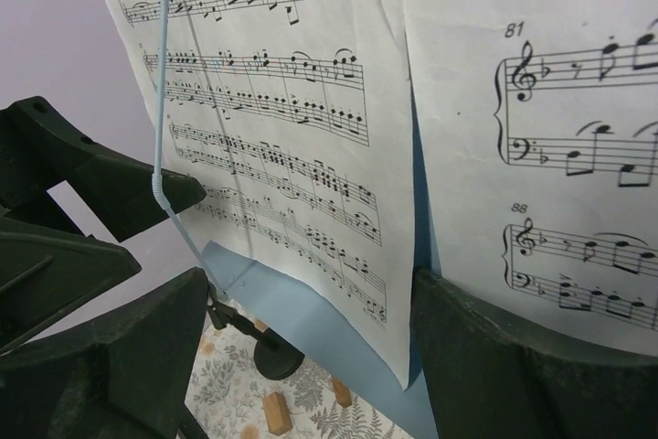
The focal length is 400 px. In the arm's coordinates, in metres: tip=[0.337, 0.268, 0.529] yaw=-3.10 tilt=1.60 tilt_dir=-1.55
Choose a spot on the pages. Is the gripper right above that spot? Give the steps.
Pages: at (283, 136)
Where the gripper would land: (360, 332)
Gap right in the image ≈ 0.003 m
Gap up in the image ≈ 0.049 m
Image right, in the arm's axes = (cos(yaw), sin(yaw)) = (cos(-3.10), sin(-3.10)) = (-0.999, -0.042)
Image up, in the arm's axes = (-sin(yaw), cos(yaw)) = (0.042, -0.999)
Move = gap right × image right + gap up × image up = 0.003 × (-0.999, -0.042) + 0.049 × (0.042, -0.999) = (-0.001, -0.049) m
Target = tip + move = (0.337, 0.268) + (-0.001, -0.049) = (0.336, 0.219) m
Length of the move = √((-0.001)² + (-0.049)²) = 0.049 m
Lined up (within 0.02 m)? 0.049 ≥ 0.02, so no
